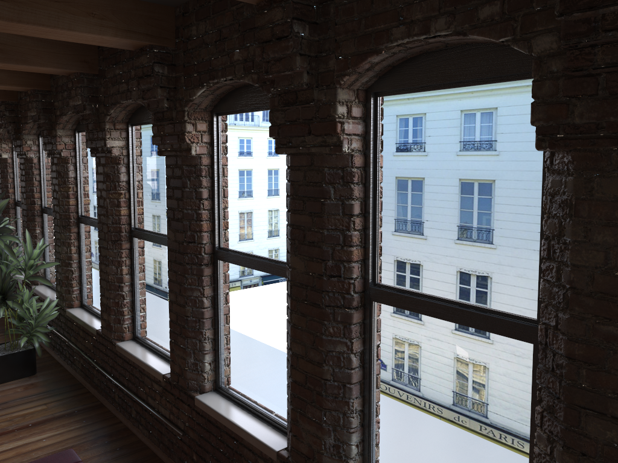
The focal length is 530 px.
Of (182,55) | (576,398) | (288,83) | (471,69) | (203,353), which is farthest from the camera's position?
(203,353)

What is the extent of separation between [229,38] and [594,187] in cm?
221

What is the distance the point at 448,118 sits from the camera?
2309 mm

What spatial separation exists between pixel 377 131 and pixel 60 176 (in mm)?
4569

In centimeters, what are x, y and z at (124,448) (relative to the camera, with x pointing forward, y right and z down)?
(438, -152, 199)

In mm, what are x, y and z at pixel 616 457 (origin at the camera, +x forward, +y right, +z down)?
(1681, 967, 790)

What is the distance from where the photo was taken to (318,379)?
276 cm

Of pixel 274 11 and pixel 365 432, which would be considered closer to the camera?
pixel 274 11

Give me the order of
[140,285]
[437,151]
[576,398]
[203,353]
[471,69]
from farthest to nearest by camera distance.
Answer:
1. [140,285]
2. [203,353]
3. [437,151]
4. [471,69]
5. [576,398]

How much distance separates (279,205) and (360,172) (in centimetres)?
77

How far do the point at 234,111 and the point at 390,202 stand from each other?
145 centimetres

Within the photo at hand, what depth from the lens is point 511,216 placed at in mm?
2113

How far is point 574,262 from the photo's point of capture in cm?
175

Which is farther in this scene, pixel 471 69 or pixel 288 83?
pixel 288 83

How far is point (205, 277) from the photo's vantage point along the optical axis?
12.4ft

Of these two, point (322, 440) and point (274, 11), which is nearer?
point (274, 11)

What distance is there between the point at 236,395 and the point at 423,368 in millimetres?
1702

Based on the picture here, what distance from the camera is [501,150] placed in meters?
2.13

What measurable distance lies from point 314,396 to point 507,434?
3.31ft

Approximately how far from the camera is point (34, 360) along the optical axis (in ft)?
19.2

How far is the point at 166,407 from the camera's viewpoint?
4.16 metres

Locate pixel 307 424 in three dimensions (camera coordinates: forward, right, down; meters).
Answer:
(2.85, -0.01, 1.16)

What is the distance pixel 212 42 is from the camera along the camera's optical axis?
3280 mm
